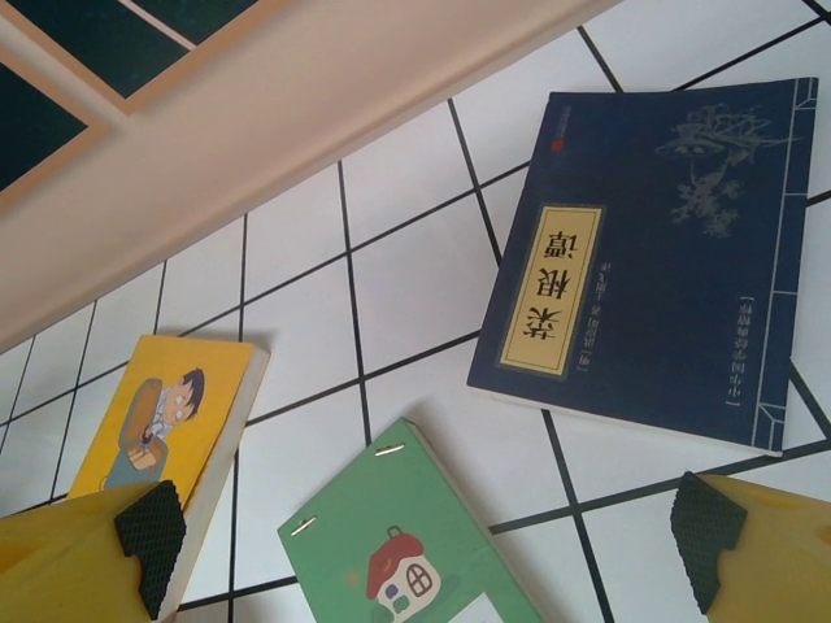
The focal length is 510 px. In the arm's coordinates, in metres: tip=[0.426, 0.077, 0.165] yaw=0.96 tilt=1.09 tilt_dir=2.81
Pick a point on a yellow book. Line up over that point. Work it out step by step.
Yellow book: at (179, 408)
Going straight down, the gripper lands at: (603, 574)
Error right in the image: about -0.258 m
Error up in the image: about 0.116 m
Image right, in the arm's axes = (cos(yaw), sin(yaw)) = (cos(0.96), sin(0.96)) = (0.574, 0.819)
Image up, in the arm's axes = (-sin(yaw), cos(yaw)) = (-0.819, 0.574)
Move = error right * image right + error up * image up = -0.258 * (0.574, 0.819) + 0.116 * (-0.819, 0.574) = (-0.243, -0.145) m
Target = tip + move = (0.426, 0.077) + (-0.243, -0.145) = (0.183, -0.068) m
Length of the move = sqrt((-0.243)^2 + (-0.145)^2) = 0.283 m
Lined up to begin with (within 0.02 m)? 0.283 >= 0.02, so no
